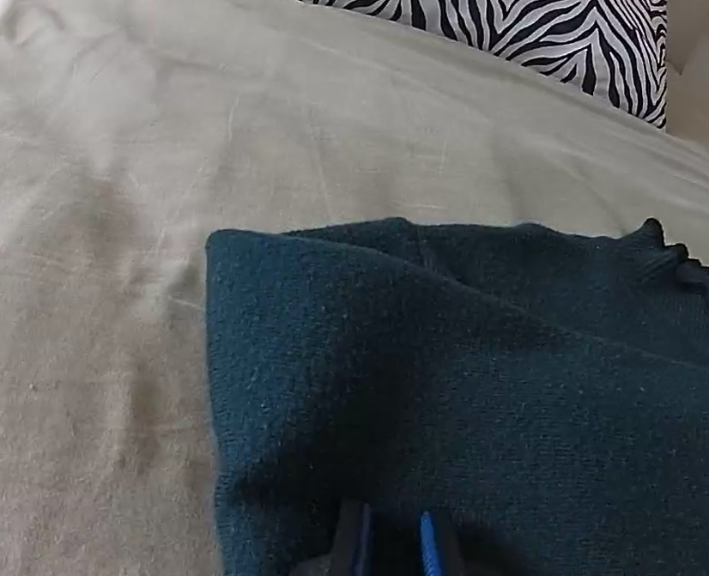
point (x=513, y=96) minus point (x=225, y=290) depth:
27 centimeters
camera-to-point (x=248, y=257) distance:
16 centimeters
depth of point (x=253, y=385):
13 centimeters
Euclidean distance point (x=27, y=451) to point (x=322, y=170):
17 centimeters
